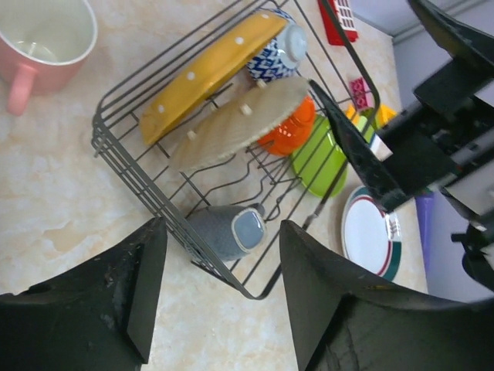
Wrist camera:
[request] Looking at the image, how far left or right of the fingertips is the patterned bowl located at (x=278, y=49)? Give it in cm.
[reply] Should be 8.0 cm to the right.
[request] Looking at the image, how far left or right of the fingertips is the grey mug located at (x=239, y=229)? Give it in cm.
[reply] Should be 1.9 cm to the right.
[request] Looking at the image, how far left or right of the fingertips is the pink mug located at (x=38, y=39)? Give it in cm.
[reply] Should be 18.6 cm to the left.
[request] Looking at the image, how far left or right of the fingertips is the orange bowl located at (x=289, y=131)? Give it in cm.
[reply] Should be 9.5 cm to the right.
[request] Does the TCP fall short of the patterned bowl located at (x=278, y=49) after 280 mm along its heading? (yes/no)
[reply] yes
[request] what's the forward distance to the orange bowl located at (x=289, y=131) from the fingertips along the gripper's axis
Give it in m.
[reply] Around 0.279 m to go.
